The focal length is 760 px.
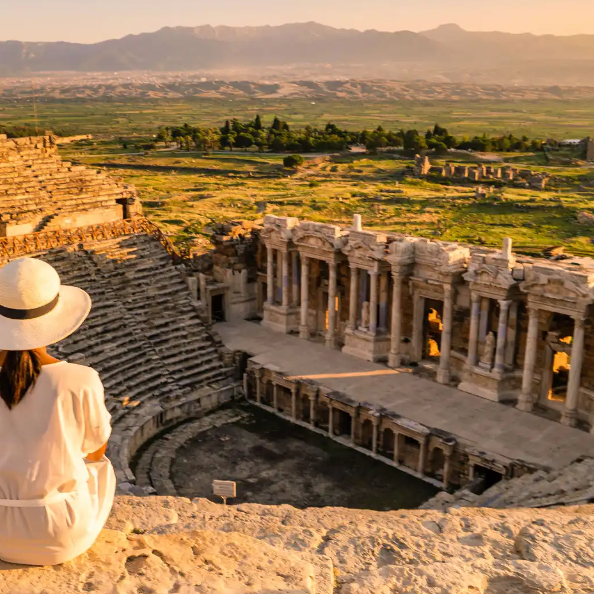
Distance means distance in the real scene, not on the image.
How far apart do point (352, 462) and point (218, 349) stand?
8.27 meters

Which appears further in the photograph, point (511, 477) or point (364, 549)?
point (511, 477)

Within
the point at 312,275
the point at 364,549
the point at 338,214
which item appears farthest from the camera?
the point at 338,214

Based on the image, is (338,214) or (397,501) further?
(338,214)

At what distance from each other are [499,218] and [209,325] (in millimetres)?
36309

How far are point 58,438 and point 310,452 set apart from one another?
21.4 meters

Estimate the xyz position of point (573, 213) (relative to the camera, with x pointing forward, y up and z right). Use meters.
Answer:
(63.08, 6.91, 22.96)

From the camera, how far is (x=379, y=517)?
12492 millimetres

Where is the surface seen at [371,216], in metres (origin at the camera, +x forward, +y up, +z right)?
(63.60, 6.76, 6.19)

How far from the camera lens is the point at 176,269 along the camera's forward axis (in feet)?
113

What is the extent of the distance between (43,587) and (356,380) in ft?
77.1

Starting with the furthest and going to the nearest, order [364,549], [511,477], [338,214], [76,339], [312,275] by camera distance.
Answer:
[338,214], [312,275], [76,339], [511,477], [364,549]

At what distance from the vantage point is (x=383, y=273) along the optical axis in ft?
99.8

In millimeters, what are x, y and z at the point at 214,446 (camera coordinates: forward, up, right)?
(27083, -5253, -2894)

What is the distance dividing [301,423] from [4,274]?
78.7 feet

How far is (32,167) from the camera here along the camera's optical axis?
3582cm

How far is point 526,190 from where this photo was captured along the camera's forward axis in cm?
7548

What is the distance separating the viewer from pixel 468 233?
5649 centimetres

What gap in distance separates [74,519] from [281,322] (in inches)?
1129

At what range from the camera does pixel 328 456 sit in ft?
87.1

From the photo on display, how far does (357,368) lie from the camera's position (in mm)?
30237

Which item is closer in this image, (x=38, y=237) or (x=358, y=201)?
(x=38, y=237)

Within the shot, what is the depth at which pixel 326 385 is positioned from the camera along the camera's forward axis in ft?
93.6
